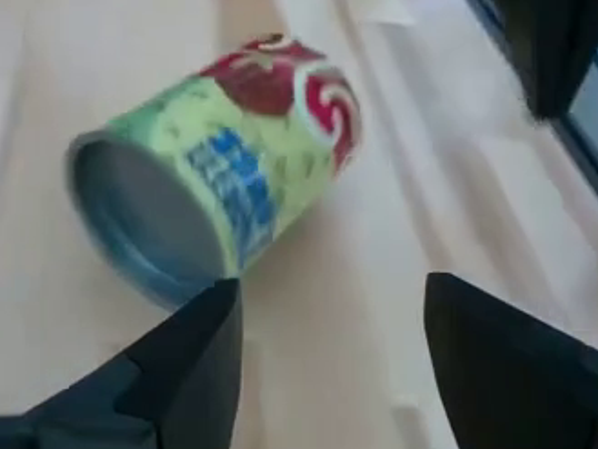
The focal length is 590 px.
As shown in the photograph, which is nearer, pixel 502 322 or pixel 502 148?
pixel 502 322

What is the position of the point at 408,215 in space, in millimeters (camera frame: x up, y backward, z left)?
(4, -259, -47)

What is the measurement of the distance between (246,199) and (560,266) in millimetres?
166

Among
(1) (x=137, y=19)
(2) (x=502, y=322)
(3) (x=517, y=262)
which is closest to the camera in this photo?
(2) (x=502, y=322)

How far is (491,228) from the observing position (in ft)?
0.88

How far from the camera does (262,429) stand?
0.598ft

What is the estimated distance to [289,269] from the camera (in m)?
0.22

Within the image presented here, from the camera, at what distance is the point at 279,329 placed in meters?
0.21

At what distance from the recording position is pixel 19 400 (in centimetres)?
16.9

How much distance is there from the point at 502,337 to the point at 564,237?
8.59 inches

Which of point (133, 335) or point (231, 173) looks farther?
point (133, 335)

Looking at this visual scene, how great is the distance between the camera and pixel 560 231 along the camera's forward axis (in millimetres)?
277

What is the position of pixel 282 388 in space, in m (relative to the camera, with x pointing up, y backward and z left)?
(-0.053, -0.193, 0.005)

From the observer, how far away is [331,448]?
0.606ft

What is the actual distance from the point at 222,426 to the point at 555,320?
192mm

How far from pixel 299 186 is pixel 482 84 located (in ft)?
0.68

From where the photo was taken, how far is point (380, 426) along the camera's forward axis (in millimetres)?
193

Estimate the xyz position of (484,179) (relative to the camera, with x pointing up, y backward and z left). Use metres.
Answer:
(0.022, -0.288, -0.090)

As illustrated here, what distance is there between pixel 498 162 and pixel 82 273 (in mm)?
207

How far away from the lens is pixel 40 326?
18.4 centimetres

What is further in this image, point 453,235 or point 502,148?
point 502,148

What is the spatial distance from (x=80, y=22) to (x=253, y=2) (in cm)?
10.3

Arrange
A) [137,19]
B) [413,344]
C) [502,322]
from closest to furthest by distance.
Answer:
[502,322], [413,344], [137,19]
